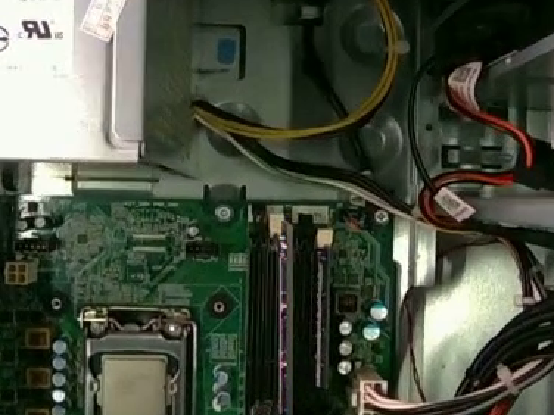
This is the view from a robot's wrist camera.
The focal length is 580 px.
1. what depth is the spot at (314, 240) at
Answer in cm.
25.9
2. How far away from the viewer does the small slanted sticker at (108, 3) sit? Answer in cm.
12.5
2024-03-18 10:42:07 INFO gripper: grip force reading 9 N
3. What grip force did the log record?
9 N
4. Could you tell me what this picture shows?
It shows the inside of an open computer case, with a green circuit board, a metal box at the upper left and bundles of coloured cables.
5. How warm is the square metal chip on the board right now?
I can't tell its temperature from a photo.
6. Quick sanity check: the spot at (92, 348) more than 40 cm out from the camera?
No
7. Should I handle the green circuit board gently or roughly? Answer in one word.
Gently
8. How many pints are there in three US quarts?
There are six US pints in three US quarts.
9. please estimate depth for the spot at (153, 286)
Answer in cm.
26.7
